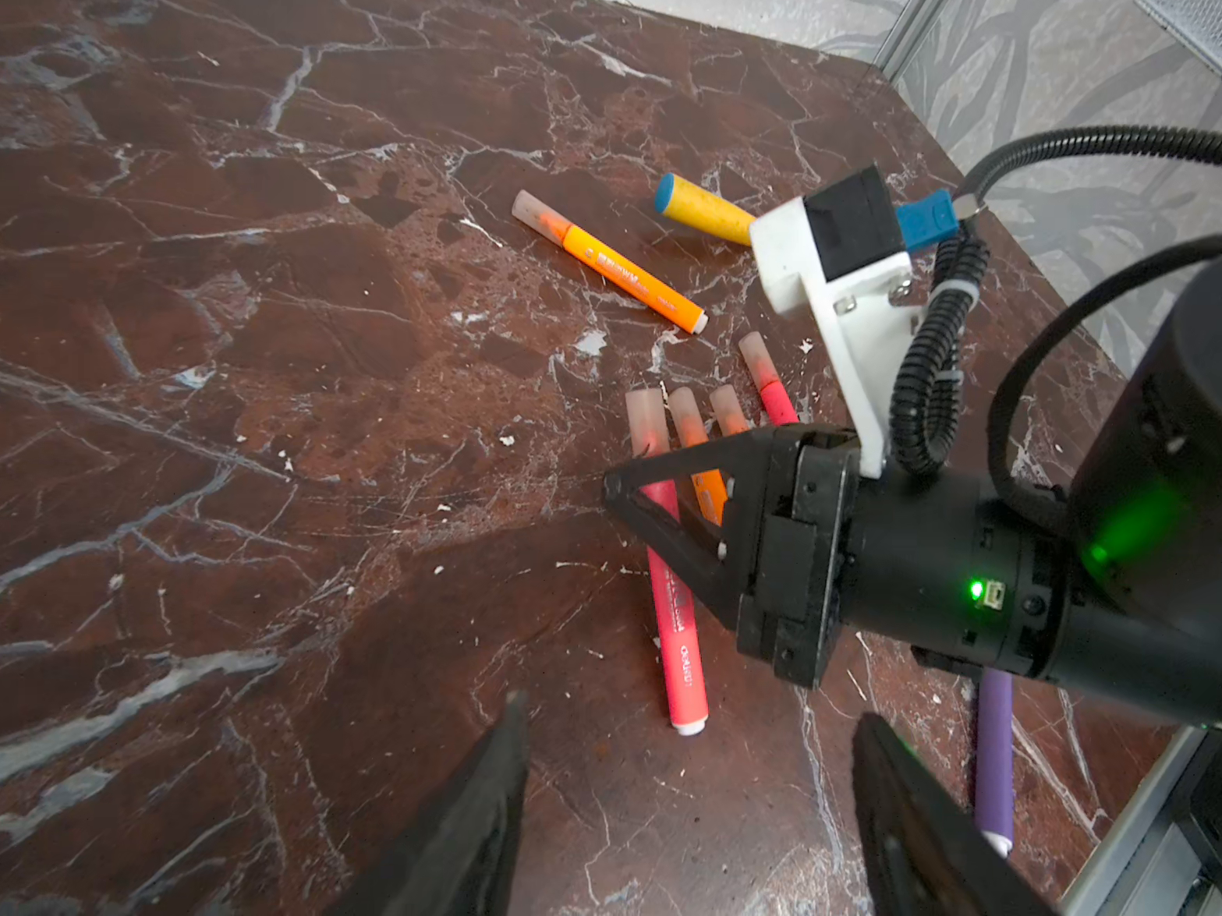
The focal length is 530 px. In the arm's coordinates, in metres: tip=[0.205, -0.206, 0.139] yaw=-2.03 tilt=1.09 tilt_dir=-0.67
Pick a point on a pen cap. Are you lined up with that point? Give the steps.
Pen cap: pixel (529, 209)
Going straight down, the gripper lands at: (549, 786)
Offset right in the image ≈ -0.054 m
Offset up in the image ≈ 0.279 m
Image right, in the arm's axes = (cos(yaw), sin(yaw)) = (cos(-2.03), sin(-2.03)) = (-0.443, -0.896)
Image up, in the arm's axes = (-sin(yaw), cos(yaw)) = (0.896, -0.443)
Move = offset right × image right + offset up × image up = -0.054 × (-0.443, -0.896) + 0.279 × (0.896, -0.443) = (0.274, -0.075) m
Goal = tip + move = (0.205, -0.206) + (0.274, -0.075) = (0.479, -0.281) m
Distance to move = √(0.274² + (-0.075)²) = 0.284 m
Lined up (within 0.02 m)? 0.284 ≥ 0.02, so no
